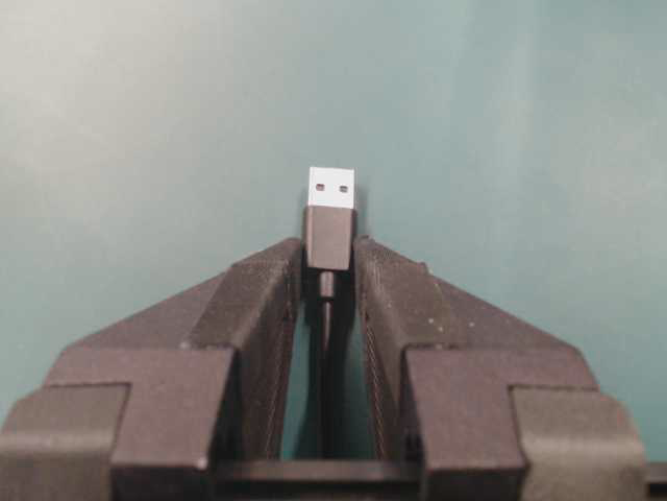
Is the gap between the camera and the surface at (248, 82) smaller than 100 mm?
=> no
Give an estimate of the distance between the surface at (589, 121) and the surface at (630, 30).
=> The straight-line distance between the surface at (589, 121) and the surface at (630, 30) is 26 mm.
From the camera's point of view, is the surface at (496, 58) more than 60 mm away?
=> yes
